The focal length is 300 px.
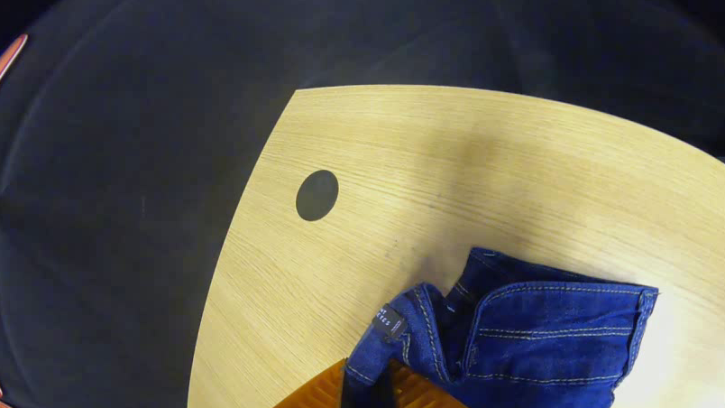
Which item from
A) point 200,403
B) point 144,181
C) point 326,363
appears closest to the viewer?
point 326,363

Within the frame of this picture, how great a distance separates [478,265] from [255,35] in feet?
1.268

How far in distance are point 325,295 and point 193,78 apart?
0.307 metres

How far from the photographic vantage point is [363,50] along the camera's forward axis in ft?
1.305

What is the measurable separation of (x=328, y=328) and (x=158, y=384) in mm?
362

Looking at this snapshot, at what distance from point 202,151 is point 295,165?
0.119 metres

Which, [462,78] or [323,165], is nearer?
[323,165]

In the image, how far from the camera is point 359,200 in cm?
26.1

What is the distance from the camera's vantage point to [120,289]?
0.776 feet

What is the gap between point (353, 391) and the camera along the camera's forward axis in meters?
0.098

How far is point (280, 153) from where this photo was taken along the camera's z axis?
0.362 m

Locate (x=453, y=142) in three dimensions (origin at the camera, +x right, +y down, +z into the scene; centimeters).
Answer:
(7.4, -6.0, 22.7)

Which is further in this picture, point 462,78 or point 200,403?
point 462,78

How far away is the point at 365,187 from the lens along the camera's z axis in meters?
0.263

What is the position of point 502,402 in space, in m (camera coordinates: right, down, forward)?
(0.083, 0.124, 0.113)

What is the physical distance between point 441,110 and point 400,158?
6.4cm

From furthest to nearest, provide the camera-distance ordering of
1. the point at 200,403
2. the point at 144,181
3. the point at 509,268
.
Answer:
the point at 200,403
the point at 144,181
the point at 509,268

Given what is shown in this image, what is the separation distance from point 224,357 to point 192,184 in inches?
10.38

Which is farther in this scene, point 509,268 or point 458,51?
point 458,51

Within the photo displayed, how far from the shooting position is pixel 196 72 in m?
0.258

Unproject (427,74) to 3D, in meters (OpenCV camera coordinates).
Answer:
(0.114, -0.264, 0.457)

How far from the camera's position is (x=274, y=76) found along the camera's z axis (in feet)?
1.173

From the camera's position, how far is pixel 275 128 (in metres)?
0.394
